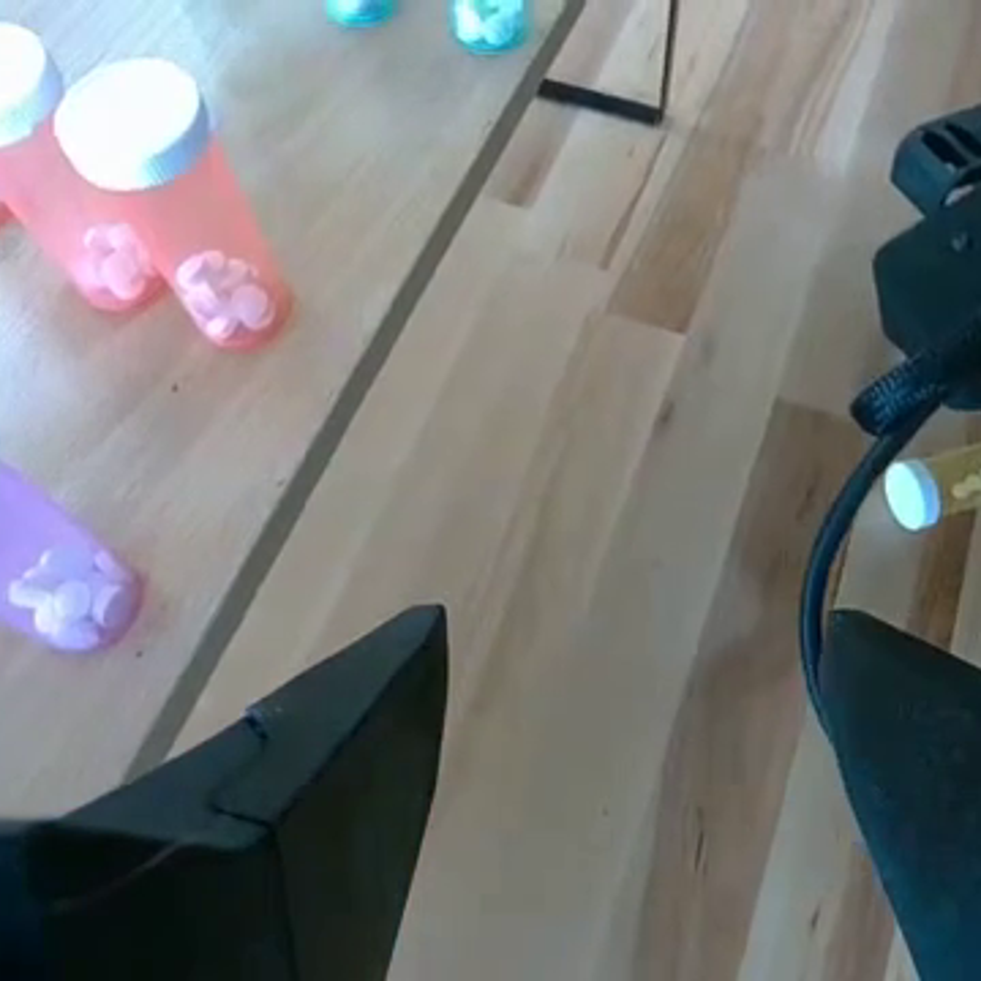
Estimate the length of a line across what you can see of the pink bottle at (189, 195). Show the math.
True span ~ 6.3 cm
Opposite edges: (93, 71), (285, 319)
Apparent span = sqrt((285 - 93)**2 + (319 - 71)**2) = 314 px
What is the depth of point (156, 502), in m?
0.193
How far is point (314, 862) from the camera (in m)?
0.062
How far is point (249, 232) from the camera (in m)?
0.190
